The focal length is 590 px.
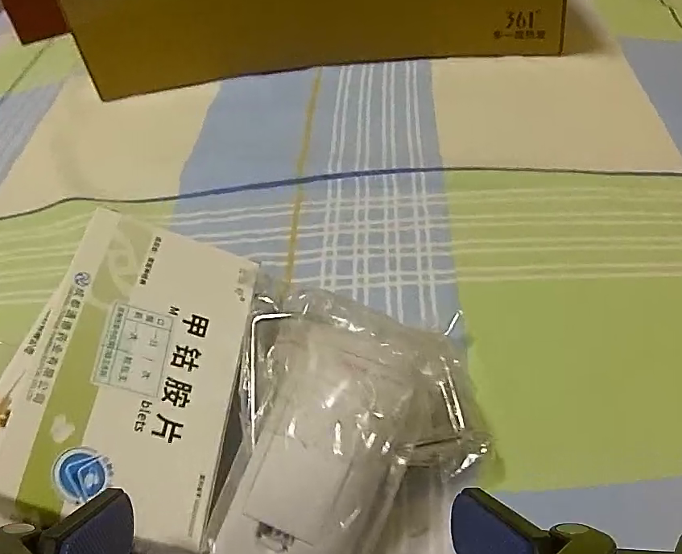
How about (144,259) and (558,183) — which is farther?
(558,183)

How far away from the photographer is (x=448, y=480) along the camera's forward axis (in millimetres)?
198

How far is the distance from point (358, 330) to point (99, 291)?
3.77 inches

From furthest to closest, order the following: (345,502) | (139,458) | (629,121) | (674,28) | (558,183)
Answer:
1. (674,28)
2. (629,121)
3. (558,183)
4. (139,458)
5. (345,502)

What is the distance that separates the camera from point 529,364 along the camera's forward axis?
228 millimetres

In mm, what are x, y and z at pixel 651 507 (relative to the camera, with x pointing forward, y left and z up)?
(182, -112, -77)

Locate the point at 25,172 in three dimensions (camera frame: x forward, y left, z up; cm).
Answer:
(37.0, 21.3, 7.7)

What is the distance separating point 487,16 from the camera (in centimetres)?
36.7

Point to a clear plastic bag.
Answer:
(336,432)

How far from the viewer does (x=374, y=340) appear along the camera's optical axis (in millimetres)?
175

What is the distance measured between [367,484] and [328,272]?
13.0cm

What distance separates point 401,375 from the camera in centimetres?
17.0

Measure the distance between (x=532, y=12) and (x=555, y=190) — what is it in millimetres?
149

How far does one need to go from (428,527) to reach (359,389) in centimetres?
6.1

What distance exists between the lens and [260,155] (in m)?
0.340

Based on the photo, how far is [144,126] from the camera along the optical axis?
0.380m

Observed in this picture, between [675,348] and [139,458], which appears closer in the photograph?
[139,458]

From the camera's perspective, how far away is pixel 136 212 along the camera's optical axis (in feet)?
1.052
